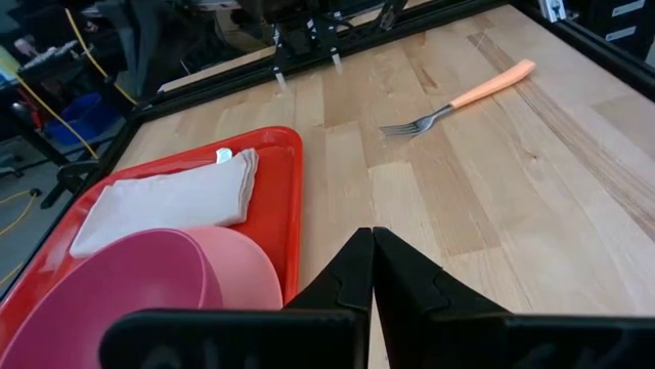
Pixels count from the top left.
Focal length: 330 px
<question>Compute the depth of the point at (568,86) in camera coordinates. Use cm. Number only.</question>
<answer>36.6</answer>
<question>What's the z-distance of the point at (450,160) from the camera? Use cm. Number only.</question>
<answer>34.4</answer>
<question>For this image, is the point at (42,218) less than 100 centimetres away from the camera? (yes/no)</question>
<answer>No.</answer>
<question>Depth order question: does the point at (251,149) come after the point at (415,40) going away from the camera? (yes/no)</question>
<answer>No.</answer>
<question>From this vantage point, how far off is the point at (404,29)? Use cm. Number only.</question>
<answer>56.9</answer>
<question>Checking: how far is the point at (424,301) from my camera right now? Use cm. Number only.</question>
<answer>6.1</answer>
<question>Not the pixel distance, the real one: how far is the point at (424,301) from the point at (415,40)? Use cm. Number only.</question>
<answer>58.0</answer>
<question>I need the actual distance from the point at (42,218) to the point at (450,160), not the on-screen one. Use cm. Number only.</question>
<answer>302.0</answer>
